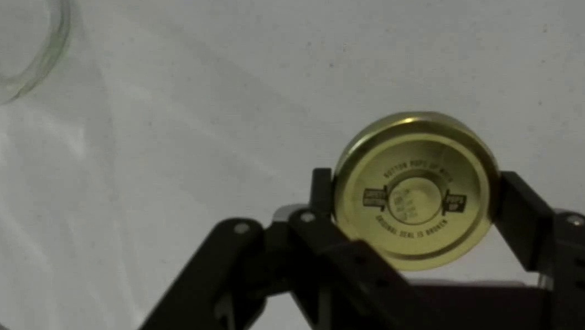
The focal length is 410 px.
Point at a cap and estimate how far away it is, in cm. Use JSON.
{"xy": [426, 245], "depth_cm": 16.7}
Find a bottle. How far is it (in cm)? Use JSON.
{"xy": [59, 33], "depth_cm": 19.3}
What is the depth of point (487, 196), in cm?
15.9
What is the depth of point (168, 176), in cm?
22.5
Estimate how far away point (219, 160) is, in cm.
21.9
